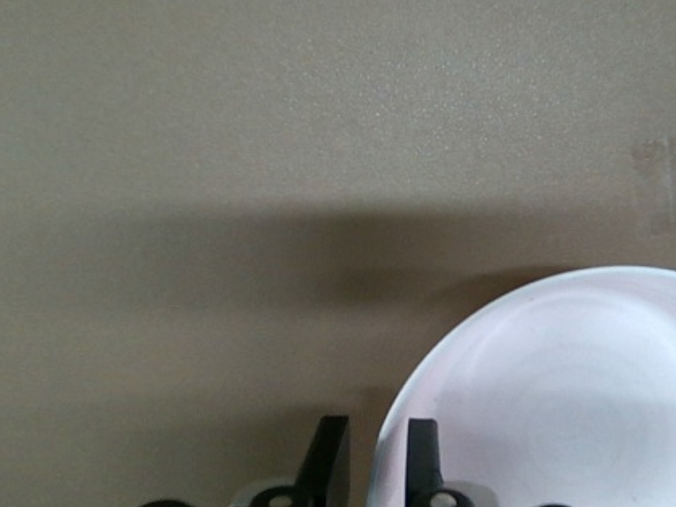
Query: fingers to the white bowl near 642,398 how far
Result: About 80mm.
